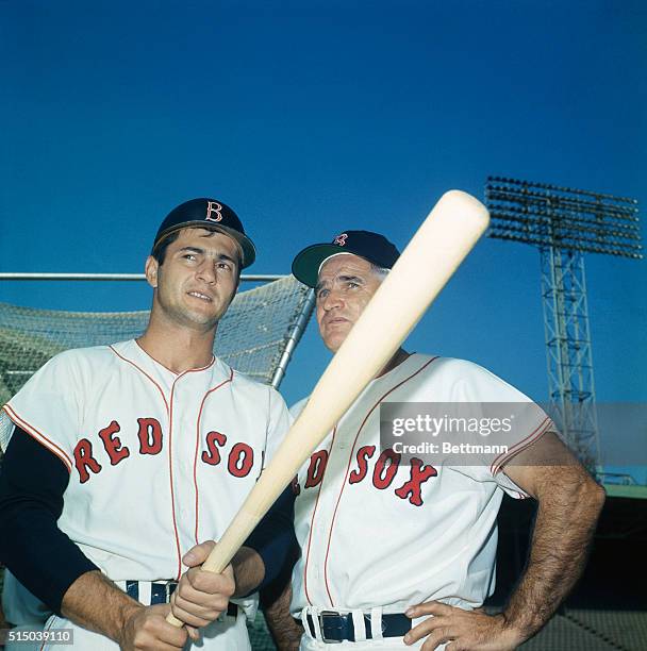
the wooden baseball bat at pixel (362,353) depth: 152.8 cm.
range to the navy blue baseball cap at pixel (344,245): 243.1 cm.
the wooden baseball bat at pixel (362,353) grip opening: 6.1 cm.
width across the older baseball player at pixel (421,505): 56.3 cm.
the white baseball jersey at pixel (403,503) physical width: 56.2 cm.
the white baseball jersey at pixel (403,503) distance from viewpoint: 214.1 cm.
